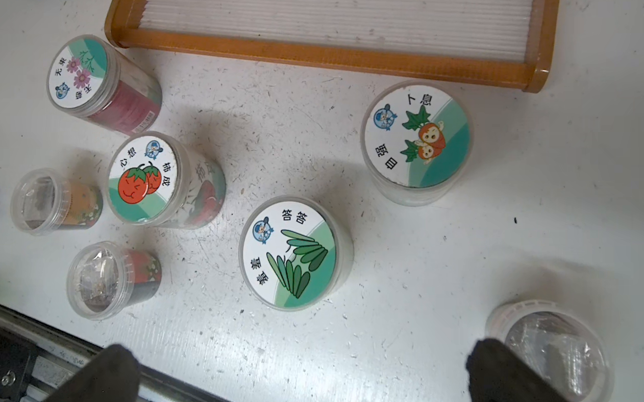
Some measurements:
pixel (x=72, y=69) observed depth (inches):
13.3
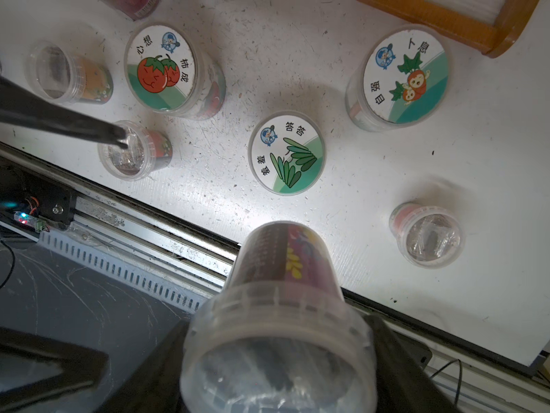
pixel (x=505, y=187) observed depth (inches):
12.2
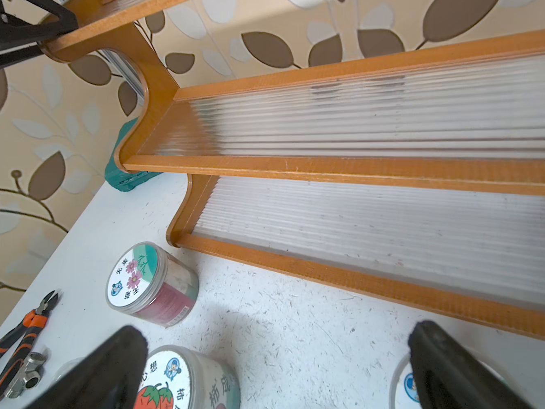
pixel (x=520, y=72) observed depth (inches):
8.0
